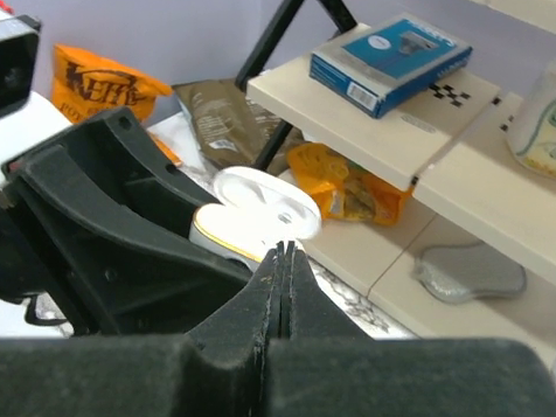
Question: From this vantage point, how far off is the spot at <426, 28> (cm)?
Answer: 61.0 cm.

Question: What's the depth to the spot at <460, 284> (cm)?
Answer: 59.9 cm.

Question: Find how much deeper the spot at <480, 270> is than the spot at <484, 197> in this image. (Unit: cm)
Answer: 17.3 cm.

